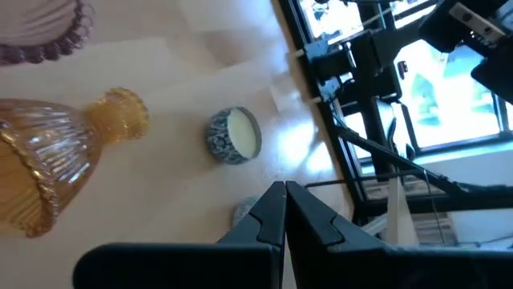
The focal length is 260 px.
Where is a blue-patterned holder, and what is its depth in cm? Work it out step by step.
Location: (223, 149)
Edges: (224, 109), (242, 162)
Size in the image = √((242 − 224)² + (162 − 109)²) = 56 px
Actual size ≈ 5.7 cm
Depth = focal length × actual size ÷ size in the image = 260 × 5.7 ÷ 56 = 26.5 cm
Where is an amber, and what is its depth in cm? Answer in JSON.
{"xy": [56, 136], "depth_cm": 12.3}
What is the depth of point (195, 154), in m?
0.261
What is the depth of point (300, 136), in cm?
47.9
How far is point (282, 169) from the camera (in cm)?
39.8
